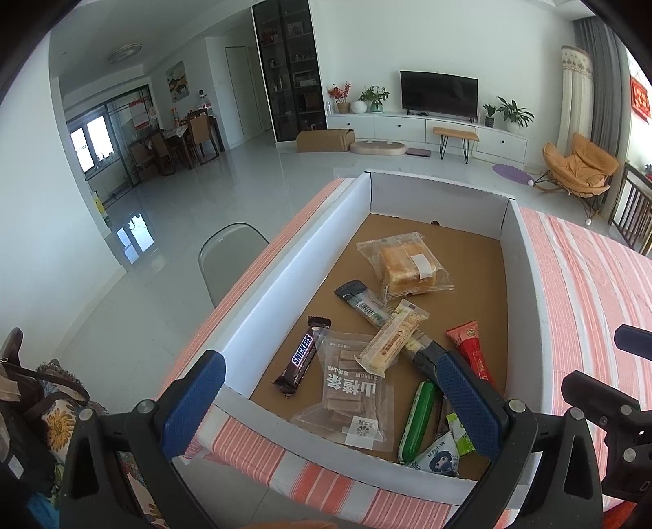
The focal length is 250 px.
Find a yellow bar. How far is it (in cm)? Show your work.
Pixel: (393, 337)
Edge pixels: (380, 329), (403, 347)
Span in the image = √((403 − 380)² + (347 − 329)²) = 29 px
Physical span ≈ 3.4 cm
Distance from the camera = focal length × physical span ÷ span in the image = 250 × 3.4 ÷ 29 = 29.3 cm
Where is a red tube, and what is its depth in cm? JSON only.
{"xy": [470, 352], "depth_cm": 25.2}
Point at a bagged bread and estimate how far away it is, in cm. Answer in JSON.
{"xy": [407, 266], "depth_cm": 32.8}
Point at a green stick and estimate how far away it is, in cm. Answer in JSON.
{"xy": [417, 419], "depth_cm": 21.6}
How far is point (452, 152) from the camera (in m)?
2.247
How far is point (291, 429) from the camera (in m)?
0.154
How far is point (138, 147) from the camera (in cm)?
311.7
